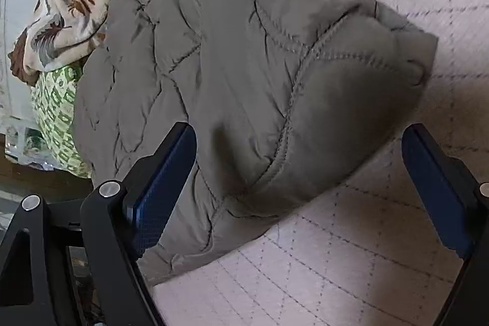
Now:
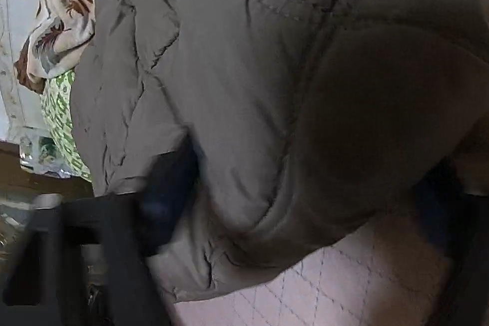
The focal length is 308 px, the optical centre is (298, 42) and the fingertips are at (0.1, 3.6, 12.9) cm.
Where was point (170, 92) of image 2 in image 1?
[182, 91]
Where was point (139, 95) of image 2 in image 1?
[157, 93]
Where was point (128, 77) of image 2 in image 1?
[147, 78]
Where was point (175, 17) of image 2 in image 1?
[194, 36]
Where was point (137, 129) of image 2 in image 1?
[155, 120]
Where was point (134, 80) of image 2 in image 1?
[153, 81]
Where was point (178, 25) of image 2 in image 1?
[196, 43]
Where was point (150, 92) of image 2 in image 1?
[168, 91]
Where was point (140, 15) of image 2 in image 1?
[159, 30]
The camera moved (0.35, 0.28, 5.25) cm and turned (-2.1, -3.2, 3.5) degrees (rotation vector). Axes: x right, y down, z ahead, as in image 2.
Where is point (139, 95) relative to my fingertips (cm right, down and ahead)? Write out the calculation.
Same point in image 1: (157, 93)
Lens distortion: too large to triangulate
Estimated depth: about 14.9 cm
Right of the camera: about -8.6 cm
Down from the camera: about 2.9 cm
From the fingertips = (right, down, depth) - fingertips = (-8.6, 2.9, 14.9) - (0.1, 3.6, 12.9) = (-8.7, -0.7, 2.0) cm
Between the fingers? no
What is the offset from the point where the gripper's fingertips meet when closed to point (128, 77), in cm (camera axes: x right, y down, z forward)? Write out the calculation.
Same point in image 1: (147, 78)
Lens distortion: too large to triangulate
Estimated depth: about 16.3 cm
Right of the camera: about -10.2 cm
Down from the camera: about 2.1 cm
From the fingertips = (right, down, depth) - fingertips = (-10.2, 2.1, 16.3) - (0.1, 3.6, 12.9) = (-10.3, -1.5, 3.4) cm
Between the fingers? no
